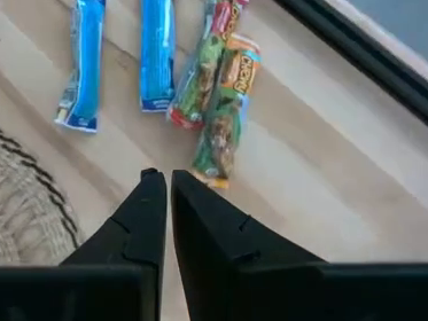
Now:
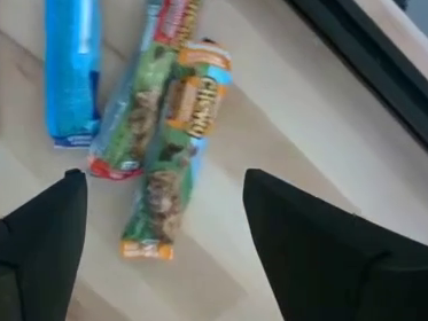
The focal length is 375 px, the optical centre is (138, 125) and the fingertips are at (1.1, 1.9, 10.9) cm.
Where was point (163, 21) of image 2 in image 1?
[216, 21]
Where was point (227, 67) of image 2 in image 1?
[258, 53]
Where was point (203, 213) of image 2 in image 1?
[249, 159]
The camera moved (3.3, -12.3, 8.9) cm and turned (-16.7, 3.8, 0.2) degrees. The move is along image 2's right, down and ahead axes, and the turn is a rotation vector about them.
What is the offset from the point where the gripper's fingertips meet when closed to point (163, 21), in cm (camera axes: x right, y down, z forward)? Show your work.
In image 1: (216, 21)
Lens distortion: small
Without the rotation = (216, 21) rotated by (16.7, -3.8, -0.2) degrees = (198, -109)
Disparity in y = -109 - 21 = -130 px
Pixels from centre = -109 - 125 = -234 px
Depth = (focal length * move down - pixels from centre * move ahead) / disparity = (375 * (-12.3) - (-234) * 8.9) / (-130) = (-4612.5 - (-2082.6)) / (-130) = -2529.9 / (-130) = 19.5 cm
Right of the camera = (x - centre x) * depth / focal length = (163 - 138) * 19.5 / 375 = 1.3 cm
Down from the camera = (y - centre y) * depth / focal length = (21 - 125) * 19.5 / 375 = -5.4 cm
Offset = (right, down, depth) - fingertips = (1.3, -5.4, 19.5) - (1.1, 1.9, 10.9) = (0.2, -7.3, 8.6) cm
Between the fingers? no
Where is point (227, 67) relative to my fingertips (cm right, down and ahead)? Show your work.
In image 1: (258, 53)
Lens distortion: small
Without the rotation = (258, 53) rotated by (16.7, -3.8, -0.2) degrees = (242, -68)
Disparity in y = -68 - 67 = -135 px
Pixels from centre = -68 - 125 = -193 px
Depth = (focal length * move down - pixels from centre * move ahead) / disparity = (375 * (-12.3) - (-193) * 8.9) / (-135) = (-4612.5 - (-1717.7)) / (-135) = -2894.8 / (-135) = 21.4 cm
Right of the camera = (x - centre x) * depth / focal length = (227 - 138) * 21.4 / 375 = 5.1 cm
Down from the camera = (y - centre y) * depth / focal length = (67 - 125) * 21.4 / 375 = -3.3 cm
Offset = (right, down, depth) - fingertips = (5.1, -3.3, 21.4) - (1.1, 1.9, 10.9) = (4.0, -5.2, 10.5) cm
Between the fingers? no
